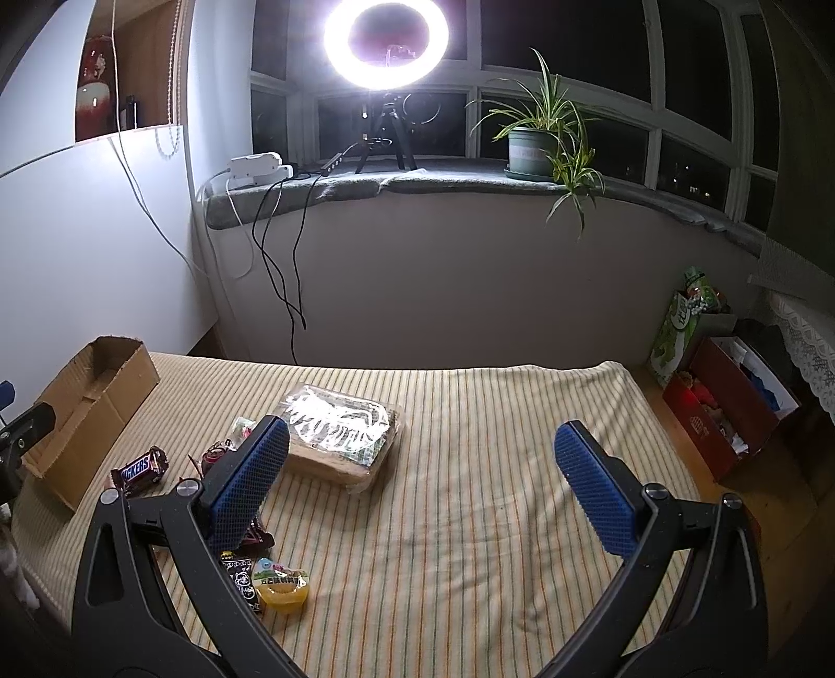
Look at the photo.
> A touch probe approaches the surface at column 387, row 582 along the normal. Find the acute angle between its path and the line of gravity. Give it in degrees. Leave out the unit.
0
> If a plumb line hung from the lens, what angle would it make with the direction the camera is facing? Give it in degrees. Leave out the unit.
55
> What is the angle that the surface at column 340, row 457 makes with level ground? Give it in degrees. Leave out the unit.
3
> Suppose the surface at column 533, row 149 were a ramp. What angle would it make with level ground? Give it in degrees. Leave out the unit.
86
